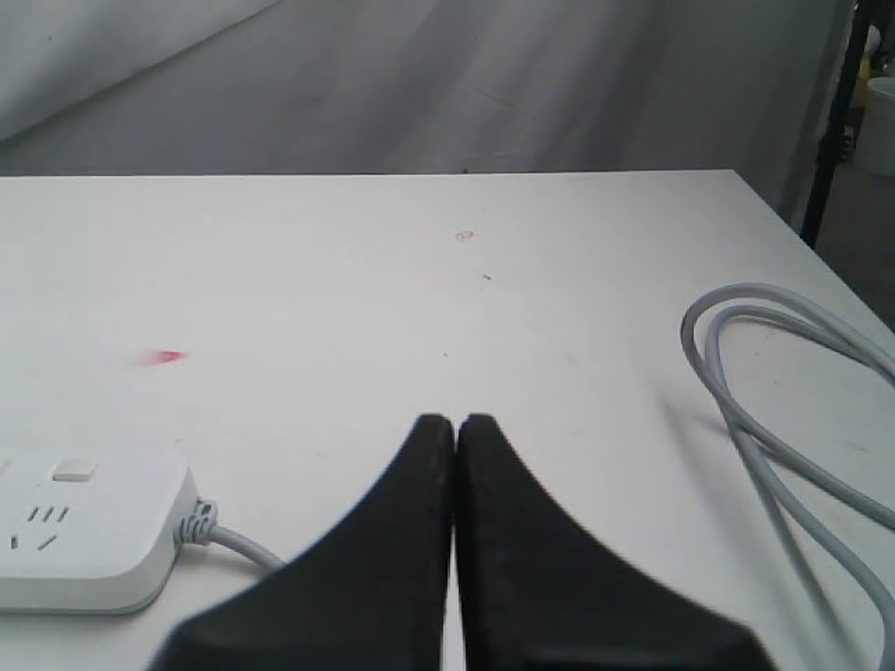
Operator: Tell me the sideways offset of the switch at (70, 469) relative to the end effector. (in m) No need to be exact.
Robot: Left 0.17 m.
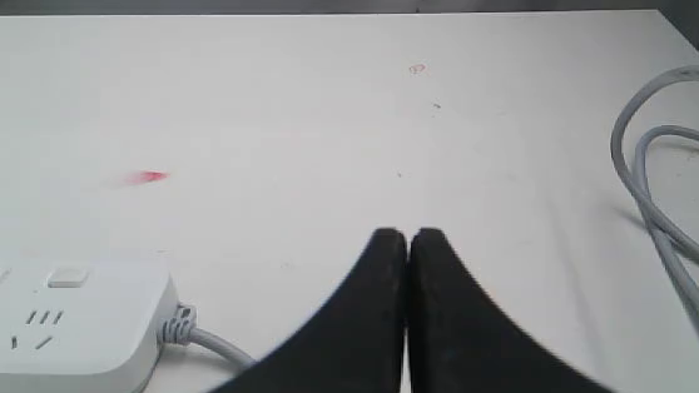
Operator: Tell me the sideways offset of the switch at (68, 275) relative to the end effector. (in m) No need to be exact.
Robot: Left 0.17 m.
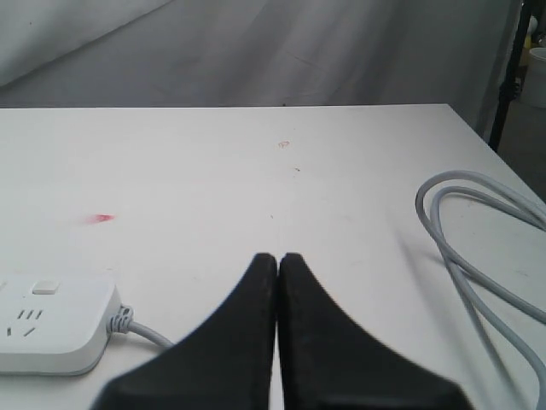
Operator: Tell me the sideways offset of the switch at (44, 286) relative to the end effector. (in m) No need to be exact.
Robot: Left 0.17 m.
